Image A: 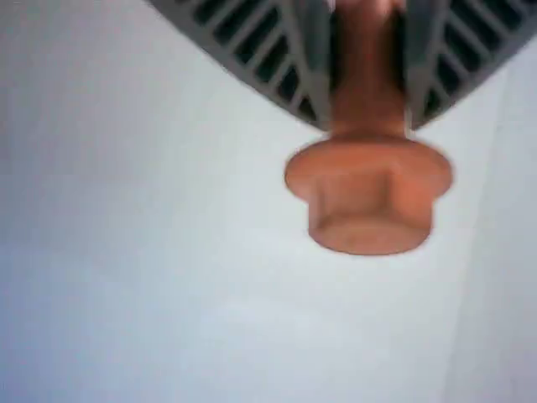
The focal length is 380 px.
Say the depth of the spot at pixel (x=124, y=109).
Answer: 7.4 inches
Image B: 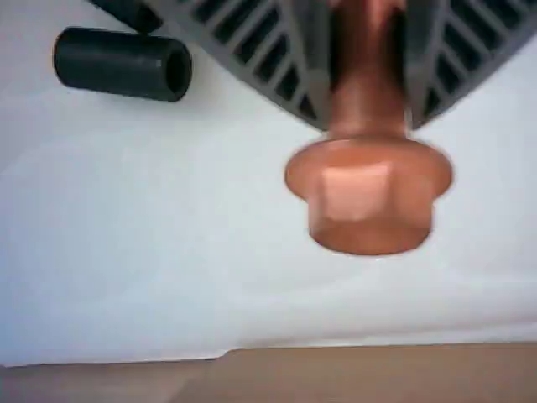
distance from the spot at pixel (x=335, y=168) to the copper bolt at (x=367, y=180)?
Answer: 0.3 inches
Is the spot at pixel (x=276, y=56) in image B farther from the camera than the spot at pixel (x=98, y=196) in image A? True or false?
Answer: false
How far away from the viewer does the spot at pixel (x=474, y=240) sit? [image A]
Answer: 8.3 inches
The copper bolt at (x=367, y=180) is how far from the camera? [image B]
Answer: 2.9 inches
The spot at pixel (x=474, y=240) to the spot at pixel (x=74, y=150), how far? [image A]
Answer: 8.5 inches
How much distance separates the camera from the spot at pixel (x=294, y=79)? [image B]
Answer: 3.1 inches
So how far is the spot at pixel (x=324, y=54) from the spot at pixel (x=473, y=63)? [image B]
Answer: 1.0 inches
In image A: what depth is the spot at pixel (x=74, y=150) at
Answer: 7.5 inches
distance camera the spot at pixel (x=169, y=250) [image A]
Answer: 8.0 inches
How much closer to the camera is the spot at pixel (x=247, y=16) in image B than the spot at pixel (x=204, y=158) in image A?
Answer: 5.0 inches
